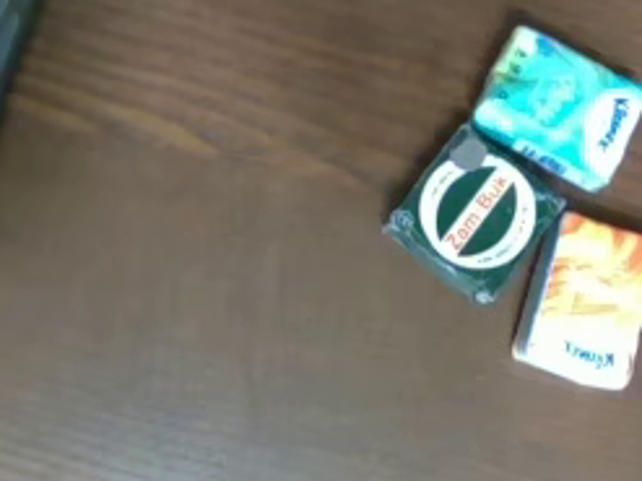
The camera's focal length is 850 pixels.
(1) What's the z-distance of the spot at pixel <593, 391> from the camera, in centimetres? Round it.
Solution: Around 42 centimeters.
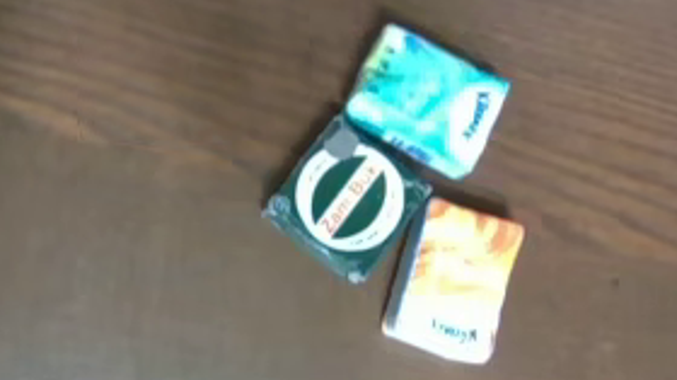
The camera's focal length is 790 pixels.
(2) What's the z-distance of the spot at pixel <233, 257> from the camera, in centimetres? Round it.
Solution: Around 41 centimeters.
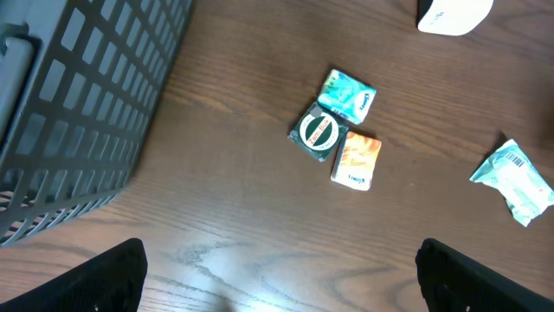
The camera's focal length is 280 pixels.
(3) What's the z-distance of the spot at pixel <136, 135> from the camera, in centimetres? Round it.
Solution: Around 36 centimeters.
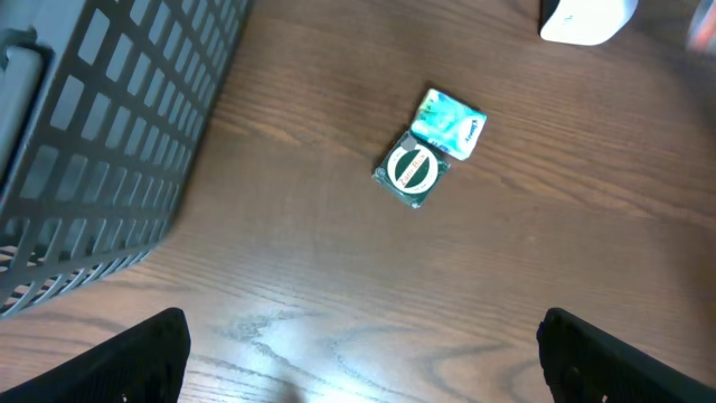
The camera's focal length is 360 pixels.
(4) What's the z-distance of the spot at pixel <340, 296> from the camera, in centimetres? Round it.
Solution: Around 41 centimeters.
